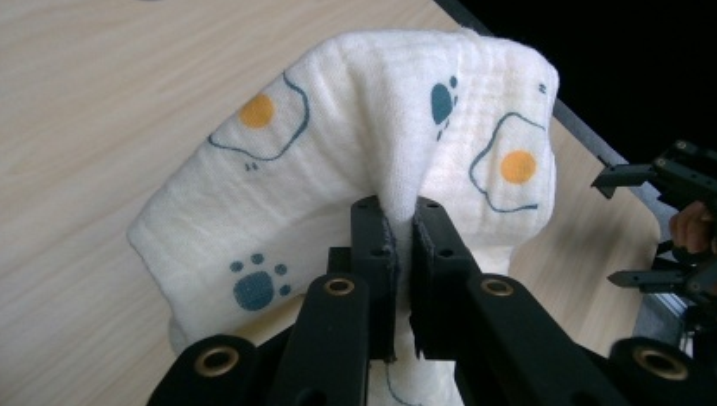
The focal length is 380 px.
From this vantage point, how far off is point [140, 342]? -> 20.9 cm
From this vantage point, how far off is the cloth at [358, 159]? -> 11.6 cm
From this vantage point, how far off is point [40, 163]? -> 22.6 cm
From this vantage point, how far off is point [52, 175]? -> 22.5 cm
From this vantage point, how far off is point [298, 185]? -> 11.8 cm
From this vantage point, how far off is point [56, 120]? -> 23.8 cm
